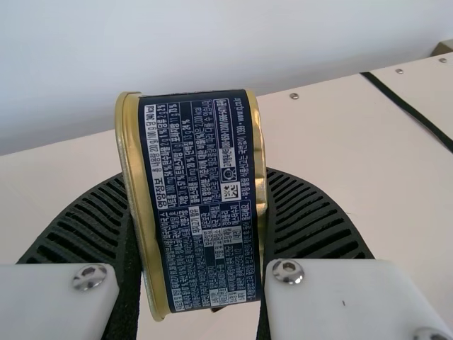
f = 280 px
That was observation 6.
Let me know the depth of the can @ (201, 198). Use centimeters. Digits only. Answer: 9.5
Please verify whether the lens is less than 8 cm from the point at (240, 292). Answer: No
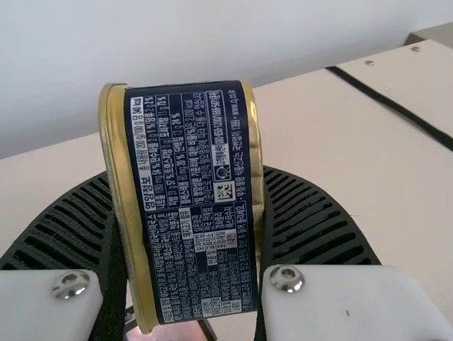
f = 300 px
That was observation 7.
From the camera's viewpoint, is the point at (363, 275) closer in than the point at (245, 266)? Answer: Yes
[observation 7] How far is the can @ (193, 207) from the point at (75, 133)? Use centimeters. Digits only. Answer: 33.5
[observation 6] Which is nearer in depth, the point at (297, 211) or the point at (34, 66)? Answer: point at (297, 211)
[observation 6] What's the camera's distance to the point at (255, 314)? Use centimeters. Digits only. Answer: 24.7
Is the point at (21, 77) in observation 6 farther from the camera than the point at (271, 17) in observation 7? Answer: No
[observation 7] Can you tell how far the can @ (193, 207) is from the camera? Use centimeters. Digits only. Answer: 9.6
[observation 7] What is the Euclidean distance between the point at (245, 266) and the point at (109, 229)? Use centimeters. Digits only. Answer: 4.6
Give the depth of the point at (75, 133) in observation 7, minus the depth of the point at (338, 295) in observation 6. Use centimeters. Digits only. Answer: 31.2
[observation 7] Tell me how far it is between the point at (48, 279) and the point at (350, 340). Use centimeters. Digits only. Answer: 6.4
